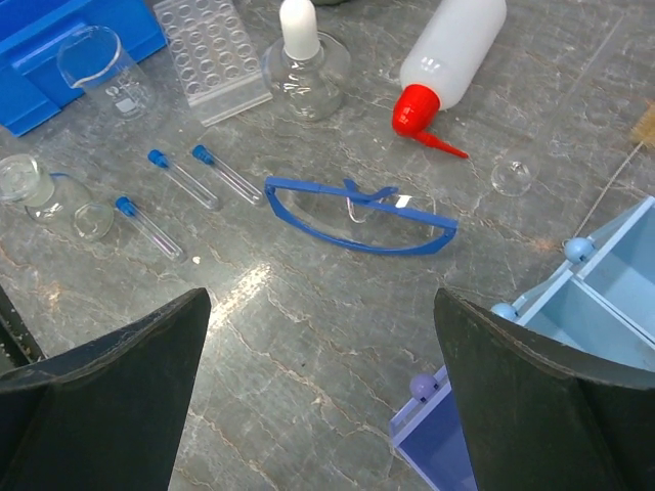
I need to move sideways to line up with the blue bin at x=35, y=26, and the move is 0.245 m to the left.
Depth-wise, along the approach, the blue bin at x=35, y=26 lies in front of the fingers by 0.285 m.
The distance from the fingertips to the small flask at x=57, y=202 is 0.276 m.
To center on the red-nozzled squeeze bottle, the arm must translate right.
